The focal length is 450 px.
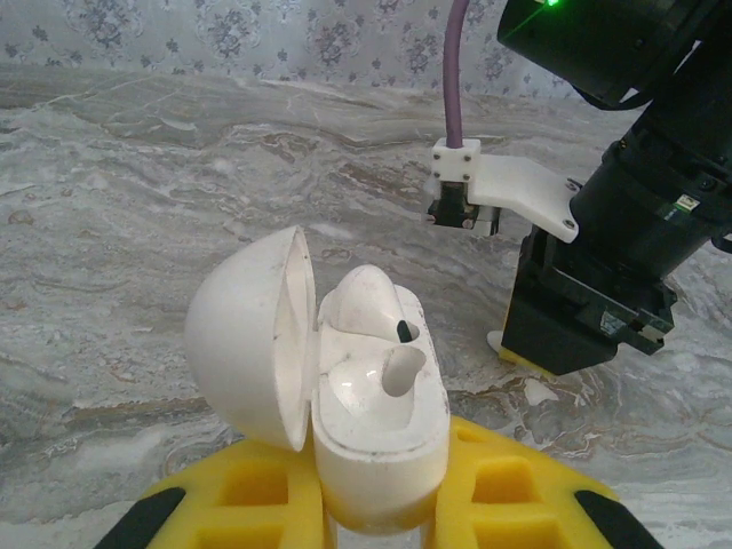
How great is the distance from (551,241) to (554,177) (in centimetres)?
4.5

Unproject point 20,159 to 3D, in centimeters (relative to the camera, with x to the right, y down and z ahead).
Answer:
(-25.4, -8.4, 32.1)

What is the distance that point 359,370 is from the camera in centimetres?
7.3

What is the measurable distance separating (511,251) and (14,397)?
334 millimetres

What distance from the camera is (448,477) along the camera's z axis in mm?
65

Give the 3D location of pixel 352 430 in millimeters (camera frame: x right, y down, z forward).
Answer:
(-3, 21, 61)

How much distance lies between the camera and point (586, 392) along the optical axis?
0.922ft

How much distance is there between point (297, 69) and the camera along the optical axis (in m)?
0.52

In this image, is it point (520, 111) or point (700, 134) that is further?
point (520, 111)

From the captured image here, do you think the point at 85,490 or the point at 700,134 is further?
the point at 85,490

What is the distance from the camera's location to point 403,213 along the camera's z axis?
1.224 feet

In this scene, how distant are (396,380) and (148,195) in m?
0.31

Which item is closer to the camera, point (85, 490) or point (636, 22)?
point (636, 22)

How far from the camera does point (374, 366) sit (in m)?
0.07

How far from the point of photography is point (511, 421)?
0.26 metres

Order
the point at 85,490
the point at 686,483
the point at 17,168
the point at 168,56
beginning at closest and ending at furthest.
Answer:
1. the point at 85,490
2. the point at 686,483
3. the point at 17,168
4. the point at 168,56

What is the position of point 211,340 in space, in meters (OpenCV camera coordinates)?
(-0.022, 0.009, 0.060)

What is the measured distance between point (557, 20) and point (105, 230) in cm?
28.1

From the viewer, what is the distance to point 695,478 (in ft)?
0.83

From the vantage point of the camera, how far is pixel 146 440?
0.21m

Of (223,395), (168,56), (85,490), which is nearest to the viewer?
(223,395)

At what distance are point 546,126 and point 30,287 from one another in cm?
55.6

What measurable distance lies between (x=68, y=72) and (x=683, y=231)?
1.656 feet
